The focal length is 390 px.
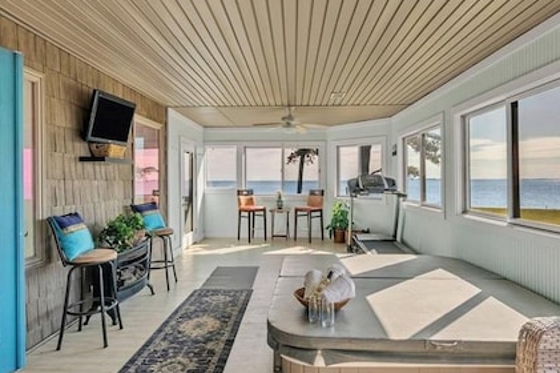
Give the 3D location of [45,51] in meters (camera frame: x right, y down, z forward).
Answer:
(-2.17, -1.25, 3.63)

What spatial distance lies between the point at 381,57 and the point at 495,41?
1.05 meters

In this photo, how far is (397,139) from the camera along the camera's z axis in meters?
7.50

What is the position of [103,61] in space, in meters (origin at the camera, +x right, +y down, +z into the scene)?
(-1.93, -1.36, 4.26)

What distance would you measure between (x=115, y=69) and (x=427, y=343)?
14.0 ft

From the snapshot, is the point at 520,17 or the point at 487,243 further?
the point at 487,243

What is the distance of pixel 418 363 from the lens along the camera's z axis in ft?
7.73

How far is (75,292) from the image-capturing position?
4126 millimetres

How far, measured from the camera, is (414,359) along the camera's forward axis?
236 centimetres

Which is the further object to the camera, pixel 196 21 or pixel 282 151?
pixel 282 151

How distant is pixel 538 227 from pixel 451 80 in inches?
88.0

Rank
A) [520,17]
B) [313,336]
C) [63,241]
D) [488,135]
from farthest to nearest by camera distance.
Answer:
[488,135] → [63,241] → [520,17] → [313,336]

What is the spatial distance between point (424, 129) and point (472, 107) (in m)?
1.75

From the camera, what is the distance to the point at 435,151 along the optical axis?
584cm

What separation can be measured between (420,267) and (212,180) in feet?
21.2

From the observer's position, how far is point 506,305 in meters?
2.93

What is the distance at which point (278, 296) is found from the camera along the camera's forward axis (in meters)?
3.27

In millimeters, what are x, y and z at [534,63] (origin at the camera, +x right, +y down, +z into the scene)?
(2200, -1065, 3275)

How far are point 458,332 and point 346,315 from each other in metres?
0.74

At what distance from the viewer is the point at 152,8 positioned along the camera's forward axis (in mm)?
2818

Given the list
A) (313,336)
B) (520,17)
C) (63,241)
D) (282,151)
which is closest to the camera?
(313,336)

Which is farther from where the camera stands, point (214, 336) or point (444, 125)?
point (444, 125)

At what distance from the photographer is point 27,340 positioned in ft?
11.2
